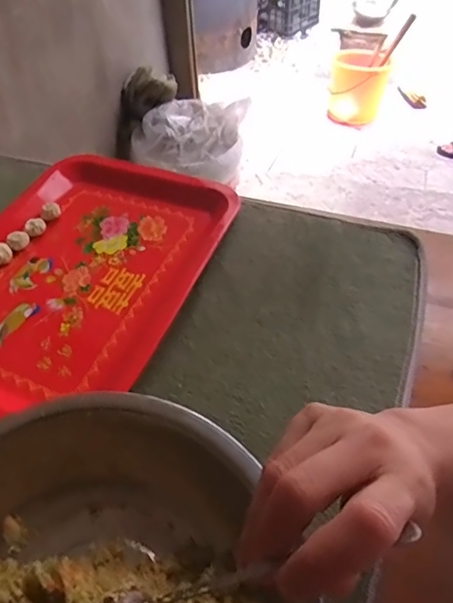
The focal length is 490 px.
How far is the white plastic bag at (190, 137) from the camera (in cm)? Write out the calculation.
Opposite edges: (131, 142), (242, 142)
Physical size ≈ 29.8 cm
Size in the image = 242 - 131 = 111 px
Distance from the camera = focal length · physical size / size in the image = 490 · 29.8 / 111 = 131.5 cm
